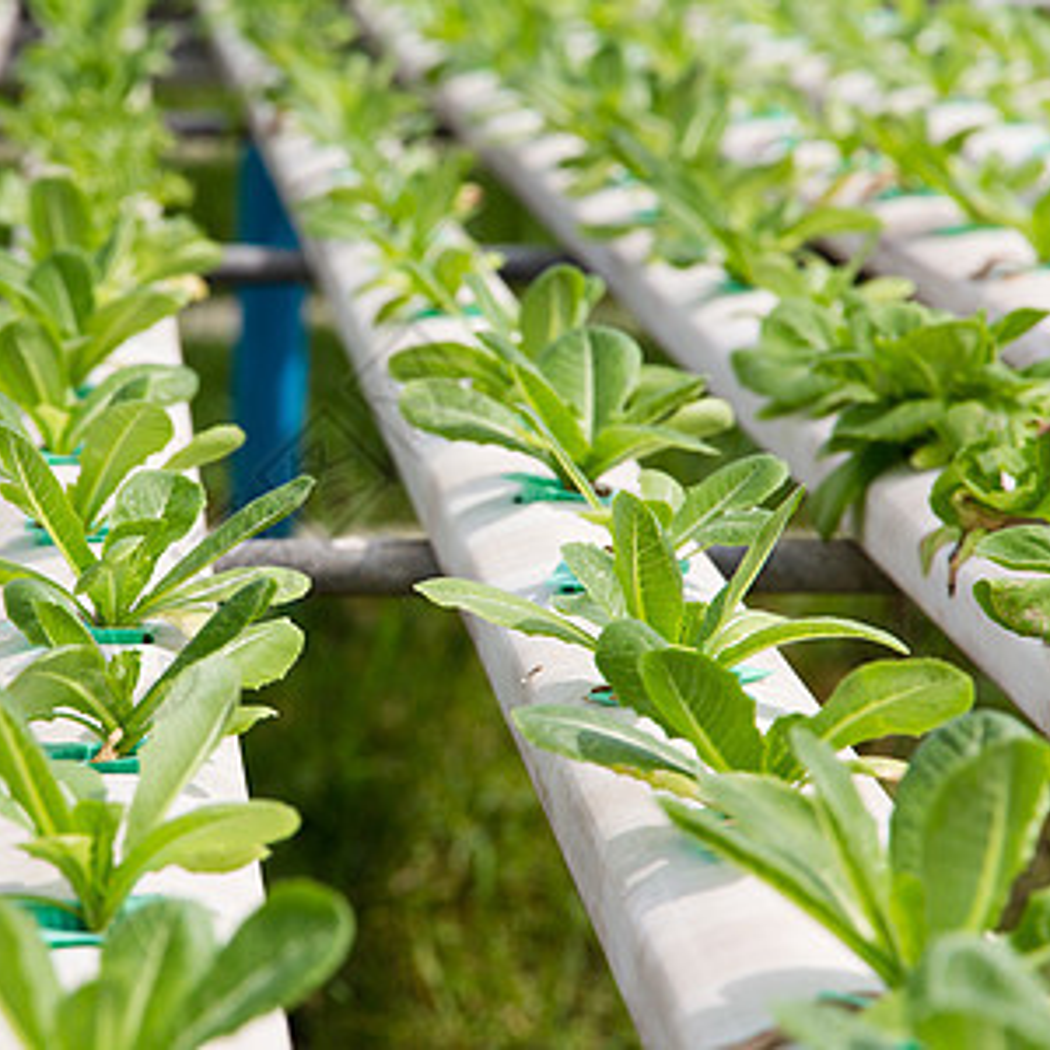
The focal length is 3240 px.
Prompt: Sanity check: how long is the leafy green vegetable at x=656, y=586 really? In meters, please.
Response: 0.2 m

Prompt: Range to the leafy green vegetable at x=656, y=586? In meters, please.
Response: 1.3 m

